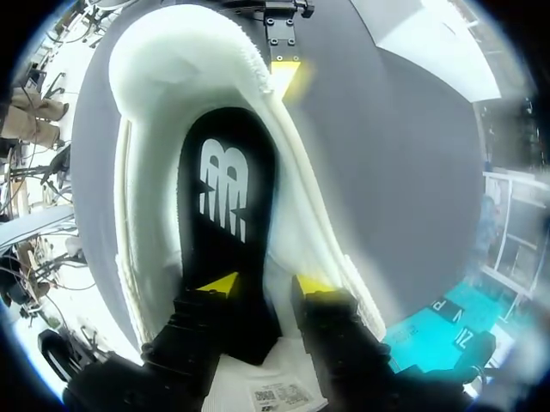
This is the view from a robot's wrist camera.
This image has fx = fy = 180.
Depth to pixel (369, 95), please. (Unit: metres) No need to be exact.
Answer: 0.13 m
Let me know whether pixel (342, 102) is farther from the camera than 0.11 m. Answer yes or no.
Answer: Yes
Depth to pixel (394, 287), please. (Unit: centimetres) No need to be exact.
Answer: 17 cm
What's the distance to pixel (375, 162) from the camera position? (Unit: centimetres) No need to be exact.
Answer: 14 cm
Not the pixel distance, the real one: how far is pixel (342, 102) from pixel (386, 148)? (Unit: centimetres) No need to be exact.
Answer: 6 cm
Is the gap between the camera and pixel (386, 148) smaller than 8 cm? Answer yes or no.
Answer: No
